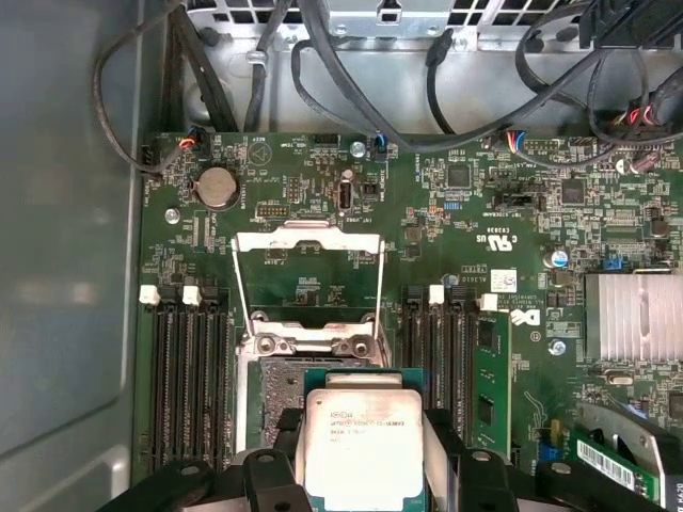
| sensor-to-triangle sign at (x=260, y=153) distance (millimetres) | 218 |
| depth to the white logo at (x=525, y=317) (millimetres) | 210 |
| farther object (the white sticker at (x=502, y=278) | the point at (x=640, y=22)) | white sticker at (x=502, y=278) |
| depth at the point at (x=457, y=464) (millimetres) | 110 |
| depth reading for the cpu cover at (x=344, y=241) (millimetres) | 213 |
